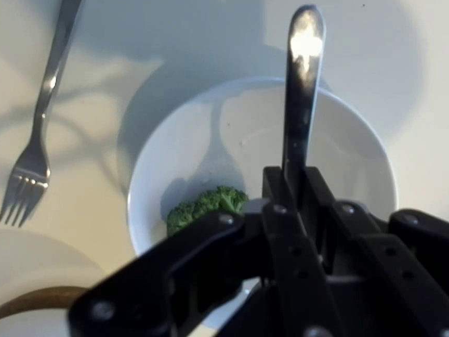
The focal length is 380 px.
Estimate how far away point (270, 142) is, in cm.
29.9
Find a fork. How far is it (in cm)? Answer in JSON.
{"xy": [29, 176], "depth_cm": 29.9}
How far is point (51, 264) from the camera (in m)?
0.316
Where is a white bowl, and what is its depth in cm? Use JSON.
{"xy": [214, 143], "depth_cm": 29.8}
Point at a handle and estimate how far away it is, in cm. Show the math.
Pixel: (304, 41)
Edges: (285, 101), (314, 104)
Apparent size = sqrt((314 - 285)^2 + (104 - 101)^2) = 29 px
Actual size ≈ 1.2 cm
Depth = focal length * actual size / apparent size = 380 * 1.2 / 29 = 15.7 cm
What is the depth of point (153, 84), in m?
0.289
